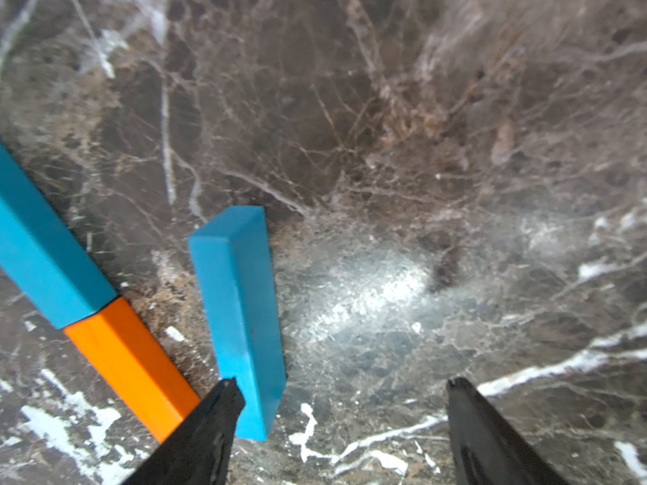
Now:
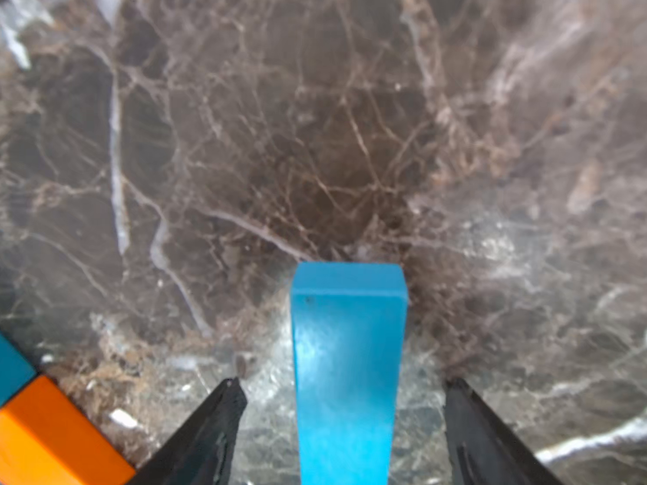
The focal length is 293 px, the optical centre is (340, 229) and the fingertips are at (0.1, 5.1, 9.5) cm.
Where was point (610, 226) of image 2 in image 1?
[530, 174]
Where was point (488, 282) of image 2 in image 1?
[435, 223]
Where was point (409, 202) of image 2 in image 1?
[366, 160]
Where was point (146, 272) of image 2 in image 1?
[187, 218]
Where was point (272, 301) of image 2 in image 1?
[273, 240]
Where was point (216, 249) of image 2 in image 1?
[232, 200]
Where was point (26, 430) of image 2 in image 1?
[113, 331]
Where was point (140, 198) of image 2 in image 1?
[181, 163]
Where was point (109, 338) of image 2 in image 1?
[164, 269]
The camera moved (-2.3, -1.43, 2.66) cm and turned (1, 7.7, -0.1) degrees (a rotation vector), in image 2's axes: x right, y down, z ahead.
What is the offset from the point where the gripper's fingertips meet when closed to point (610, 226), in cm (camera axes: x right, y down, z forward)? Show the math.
Same point in image 1: (530, 174)
Lens distortion: small
Corrected for the turn = (530, 174) rotated by (-1, -7.7, 0.1) degrees = (478, 183)
Shift in x = 478 - 610 = -132 px
Pixels from centre = 478 - 340 = 138 px
Depth = (focal length · move right - pixels from centre · move ahead) / shift = (293 · (-2.3) - 138 · 2.66) / (-132) = (-673.9 - 367.08) / (-132) = -1040.98 / (-132) = 7.9 cm
Right of the camera = (x - centre x) · depth / focal length = (610 - 340) · 7.9 / 293 = 7.3 cm
Down from the camera = (y - centre y) · depth / focal length = (226 - 229) · 7.9 / 293 = -0.1 cm
Offset = (right, down, depth) - fingertips = (7.3, -0.1, 7.9) - (0.1, 5.1, 9.5) = (7.2, -5.2, -1.6) cm
If I closed now, would that point be between the fingertips? no
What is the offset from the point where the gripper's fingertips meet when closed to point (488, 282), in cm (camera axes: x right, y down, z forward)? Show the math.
Same point in image 1: (435, 223)
Lens distortion: small
Corrected for the turn = (435, 223) rotated by (-1, -7.7, 0.1) degrees = (393, 228)
Shift in x = 393 - 488 = -95 px
Pixels from centre = 393 - 340 = 53 px
Depth = (focal length · move right - pixels from centre · move ahead) / shift = (293 · (-2.3) - 53 · 2.66) / (-95) = (-673.9 - 140.98) / (-95) = -814.88 / (-95) = 8.6 cm
Right of the camera ≈ 4.3 cm
Down from the camera ≈ 1.4 cm
Offset = (right, down, depth) - fingertips = (4.3, 1.4, 8.6) - (0.1, 5.1, 9.5) = (4.2, -3.7, -0.9) cm
If I closed now, would that point be between the fingertips? no
